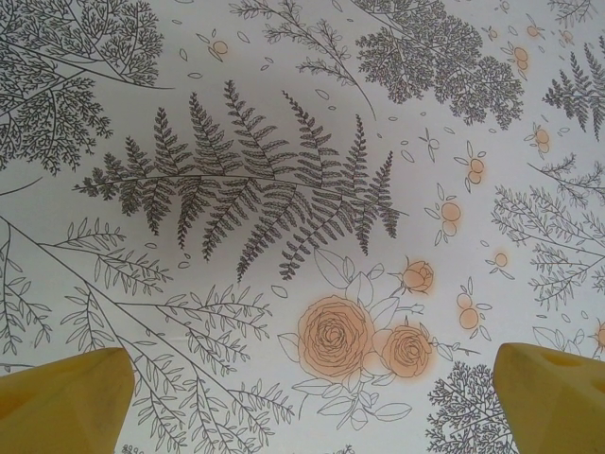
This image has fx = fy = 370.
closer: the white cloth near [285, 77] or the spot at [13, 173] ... the spot at [13, 173]
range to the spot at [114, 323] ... 6.2 inches
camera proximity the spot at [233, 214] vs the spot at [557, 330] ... the spot at [233, 214]
